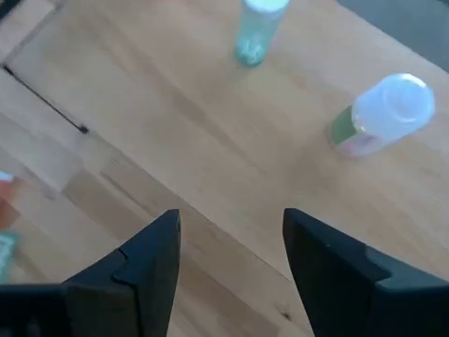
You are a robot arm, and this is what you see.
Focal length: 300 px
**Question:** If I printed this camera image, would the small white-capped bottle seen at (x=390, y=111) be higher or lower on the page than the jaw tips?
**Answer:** higher

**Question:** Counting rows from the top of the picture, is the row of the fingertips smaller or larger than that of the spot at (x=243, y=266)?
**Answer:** smaller

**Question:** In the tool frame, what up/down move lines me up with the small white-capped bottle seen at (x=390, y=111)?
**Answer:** up: 0.029 meters

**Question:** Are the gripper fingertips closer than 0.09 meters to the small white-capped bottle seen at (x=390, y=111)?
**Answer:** no

